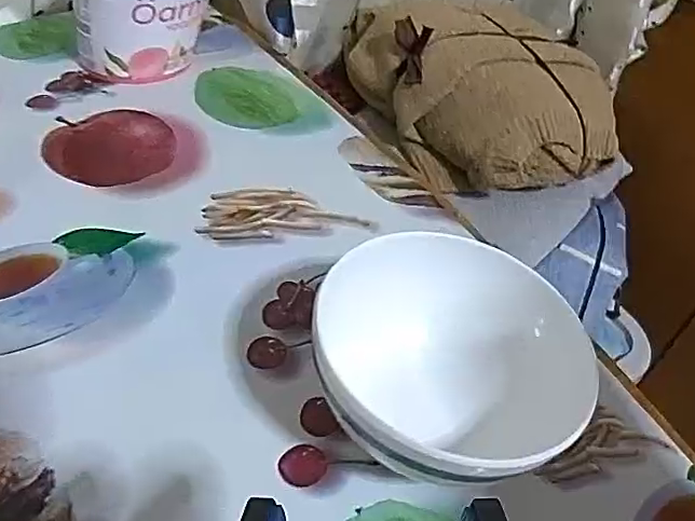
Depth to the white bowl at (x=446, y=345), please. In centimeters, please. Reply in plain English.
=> From the viewpoint of this photo, the white bowl at (x=446, y=345) is 29.7 centimeters away.
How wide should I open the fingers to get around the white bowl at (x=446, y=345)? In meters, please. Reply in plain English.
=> The span of the white bowl at (x=446, y=345) from edge to edge is 0.111 meters.
